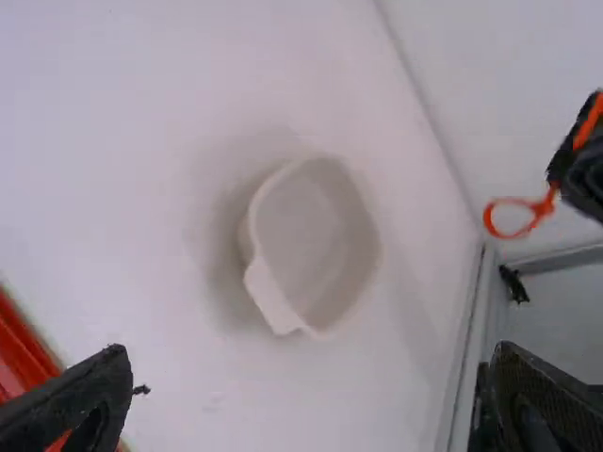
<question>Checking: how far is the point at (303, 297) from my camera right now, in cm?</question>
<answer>35.0cm</answer>
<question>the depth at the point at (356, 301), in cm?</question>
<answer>35.2cm</answer>
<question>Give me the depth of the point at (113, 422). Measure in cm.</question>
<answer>8.5cm</answer>
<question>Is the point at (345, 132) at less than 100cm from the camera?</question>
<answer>yep</answer>
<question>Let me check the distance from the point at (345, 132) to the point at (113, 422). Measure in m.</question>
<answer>0.483m</answer>
